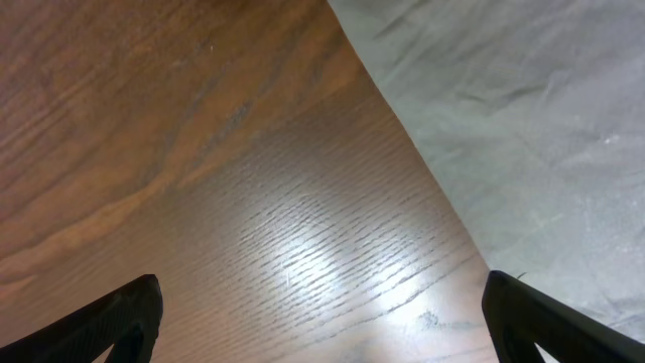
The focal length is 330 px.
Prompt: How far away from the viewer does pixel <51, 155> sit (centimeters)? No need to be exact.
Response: Roughly 22 cm

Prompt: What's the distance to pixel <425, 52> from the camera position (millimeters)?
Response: Roughly 190 mm

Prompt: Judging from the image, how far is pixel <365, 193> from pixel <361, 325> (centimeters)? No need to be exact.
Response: Roughly 11 cm

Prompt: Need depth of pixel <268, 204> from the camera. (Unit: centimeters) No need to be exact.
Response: Roughly 22 cm

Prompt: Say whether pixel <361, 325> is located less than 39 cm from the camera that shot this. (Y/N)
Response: Y

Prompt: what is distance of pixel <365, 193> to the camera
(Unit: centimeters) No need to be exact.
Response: Roughly 22 cm

